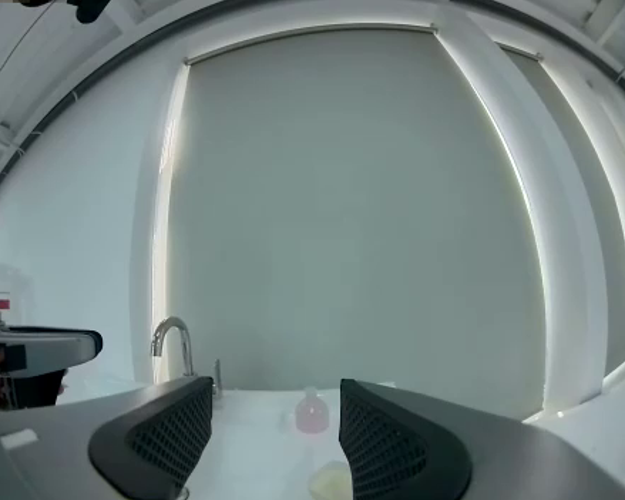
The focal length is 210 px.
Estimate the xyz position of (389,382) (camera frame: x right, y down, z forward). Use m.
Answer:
(0.252, 0.399, 0.588)

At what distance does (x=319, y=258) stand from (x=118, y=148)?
3.283ft

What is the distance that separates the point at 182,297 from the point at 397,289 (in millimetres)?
735

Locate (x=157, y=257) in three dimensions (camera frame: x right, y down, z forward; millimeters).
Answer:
(-581, 14, 681)

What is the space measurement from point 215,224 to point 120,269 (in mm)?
380

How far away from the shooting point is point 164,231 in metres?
0.727

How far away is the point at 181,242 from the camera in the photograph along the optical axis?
71.8cm

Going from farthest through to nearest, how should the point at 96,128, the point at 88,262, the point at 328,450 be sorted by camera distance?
the point at 96,128, the point at 88,262, the point at 328,450

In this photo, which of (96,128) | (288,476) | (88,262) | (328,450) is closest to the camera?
(288,476)

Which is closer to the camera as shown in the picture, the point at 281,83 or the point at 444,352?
the point at 444,352

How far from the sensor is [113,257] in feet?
1.853

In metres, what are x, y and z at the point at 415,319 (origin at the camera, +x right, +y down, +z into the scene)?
(0.329, 0.211, 0.642)

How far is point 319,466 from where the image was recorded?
26.6cm

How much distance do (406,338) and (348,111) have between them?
34.33 inches

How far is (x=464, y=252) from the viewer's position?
69.2cm

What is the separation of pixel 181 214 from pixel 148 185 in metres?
0.178

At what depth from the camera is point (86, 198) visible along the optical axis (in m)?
0.646

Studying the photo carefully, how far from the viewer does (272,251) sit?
702mm

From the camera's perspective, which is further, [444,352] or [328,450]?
[444,352]

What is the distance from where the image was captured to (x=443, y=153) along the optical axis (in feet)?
2.575

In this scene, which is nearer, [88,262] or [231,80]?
[88,262]

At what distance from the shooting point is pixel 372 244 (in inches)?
27.63

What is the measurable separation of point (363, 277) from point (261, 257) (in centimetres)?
33.7
